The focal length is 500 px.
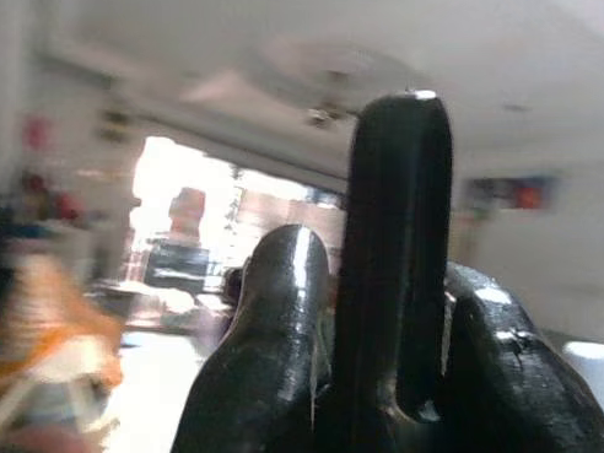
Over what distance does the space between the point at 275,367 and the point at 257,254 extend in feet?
0.111

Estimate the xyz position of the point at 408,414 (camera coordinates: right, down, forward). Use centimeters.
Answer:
(1.4, 2.5, 6.5)

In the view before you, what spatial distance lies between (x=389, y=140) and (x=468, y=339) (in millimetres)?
31

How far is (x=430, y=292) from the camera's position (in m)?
0.067

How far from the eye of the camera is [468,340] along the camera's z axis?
2.77 inches

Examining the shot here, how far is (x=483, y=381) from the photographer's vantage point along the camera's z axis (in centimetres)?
6.4

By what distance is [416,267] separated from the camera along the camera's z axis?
6.7 centimetres

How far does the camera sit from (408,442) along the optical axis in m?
0.064

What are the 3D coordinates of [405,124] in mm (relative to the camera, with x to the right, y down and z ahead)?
(15, -14, 71)

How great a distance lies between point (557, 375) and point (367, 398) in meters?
0.025

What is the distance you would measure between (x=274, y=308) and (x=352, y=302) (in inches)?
0.44

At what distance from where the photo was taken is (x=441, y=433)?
0.067 metres

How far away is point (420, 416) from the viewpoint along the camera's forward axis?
0.066m

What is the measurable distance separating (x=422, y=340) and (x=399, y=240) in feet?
0.046

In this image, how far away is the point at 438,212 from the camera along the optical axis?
7.0cm

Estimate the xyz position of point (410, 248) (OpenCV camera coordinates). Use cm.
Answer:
(1.5, 0.3, 6.7)

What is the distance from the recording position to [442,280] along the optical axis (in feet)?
0.228
